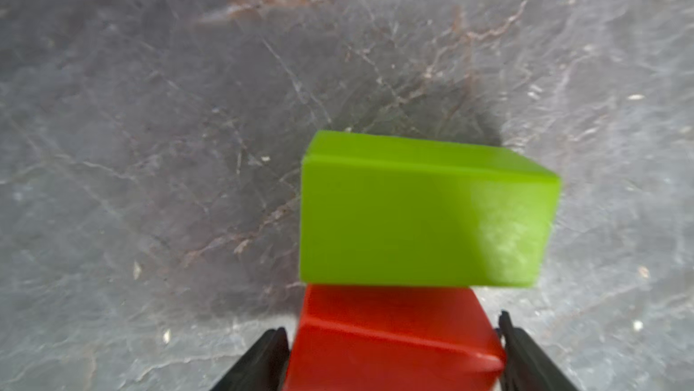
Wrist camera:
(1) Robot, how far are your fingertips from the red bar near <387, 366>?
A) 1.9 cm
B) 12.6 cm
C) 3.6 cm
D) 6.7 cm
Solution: A
